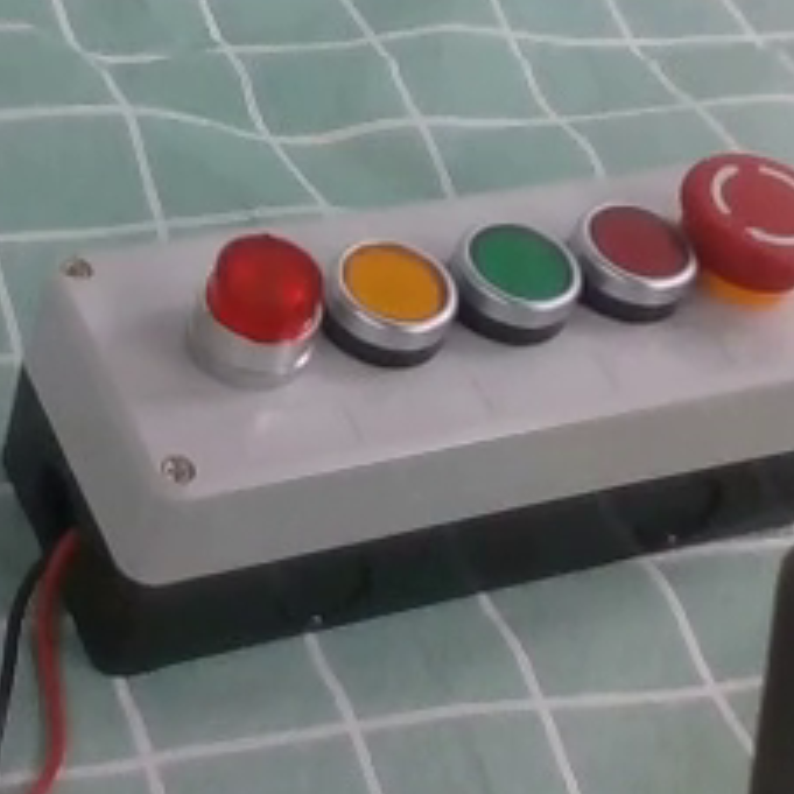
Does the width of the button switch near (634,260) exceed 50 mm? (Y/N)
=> N
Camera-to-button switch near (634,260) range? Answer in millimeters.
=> about 485 mm
